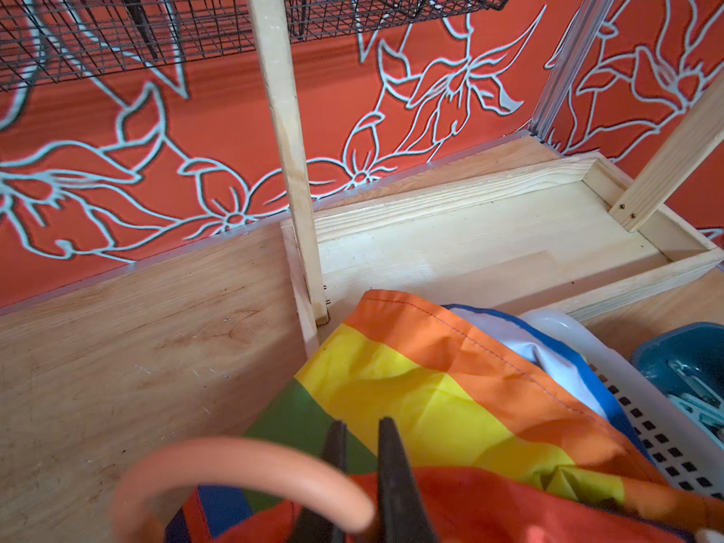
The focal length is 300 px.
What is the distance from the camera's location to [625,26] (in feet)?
1.673

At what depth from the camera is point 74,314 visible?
0.389 metres

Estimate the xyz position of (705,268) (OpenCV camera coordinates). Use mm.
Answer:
(468, -4, 415)

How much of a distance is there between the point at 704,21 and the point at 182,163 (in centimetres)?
76.4

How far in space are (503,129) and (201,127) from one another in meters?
0.595

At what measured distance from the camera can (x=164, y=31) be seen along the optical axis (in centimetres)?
29.2

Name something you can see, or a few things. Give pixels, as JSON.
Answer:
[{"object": "blurred orange hanger hook", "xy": [241, 458]}]

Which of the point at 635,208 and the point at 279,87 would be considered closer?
the point at 279,87

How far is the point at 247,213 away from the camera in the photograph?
1.632ft

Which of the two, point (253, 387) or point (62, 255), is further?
point (62, 255)

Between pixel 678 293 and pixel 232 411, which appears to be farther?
pixel 678 293

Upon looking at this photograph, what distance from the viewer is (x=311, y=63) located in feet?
1.273

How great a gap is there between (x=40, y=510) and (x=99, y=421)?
0.236ft

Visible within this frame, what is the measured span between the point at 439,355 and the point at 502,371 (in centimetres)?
5.0

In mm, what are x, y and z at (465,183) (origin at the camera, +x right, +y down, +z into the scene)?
(167, -134, 488)

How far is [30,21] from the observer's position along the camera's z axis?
25.2cm

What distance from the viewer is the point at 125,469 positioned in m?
0.300

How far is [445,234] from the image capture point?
474 millimetres
